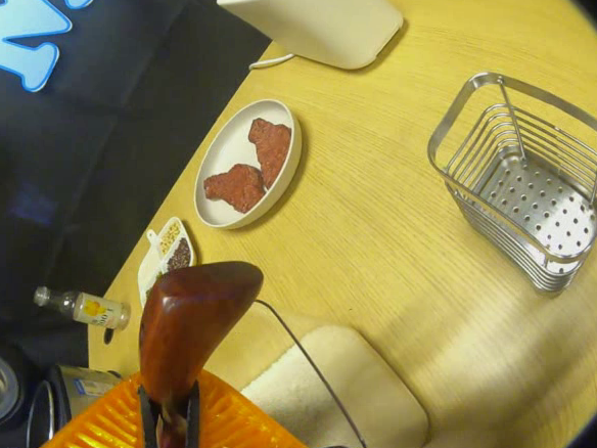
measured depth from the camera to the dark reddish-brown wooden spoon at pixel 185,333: 3.2 inches
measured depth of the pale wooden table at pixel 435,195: 10.3 inches
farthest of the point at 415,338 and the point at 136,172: The point at 136,172
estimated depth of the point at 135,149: 23.4 inches
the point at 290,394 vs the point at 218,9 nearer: The point at 290,394
